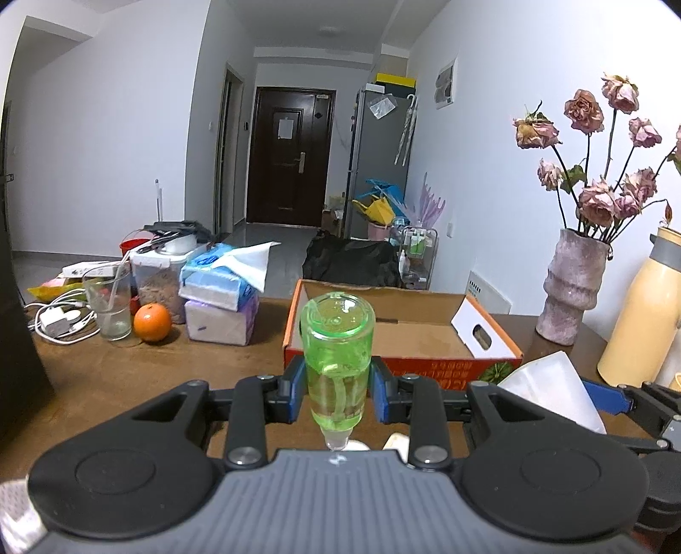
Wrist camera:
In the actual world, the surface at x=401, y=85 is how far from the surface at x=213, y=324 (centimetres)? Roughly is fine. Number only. 310
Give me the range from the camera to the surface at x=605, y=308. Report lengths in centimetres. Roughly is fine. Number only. 66
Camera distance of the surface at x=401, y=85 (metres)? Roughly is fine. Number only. 2.66
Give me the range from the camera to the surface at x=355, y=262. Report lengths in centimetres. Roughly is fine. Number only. 163
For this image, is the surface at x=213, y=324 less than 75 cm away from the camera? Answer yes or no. yes
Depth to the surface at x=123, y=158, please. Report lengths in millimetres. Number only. 2186
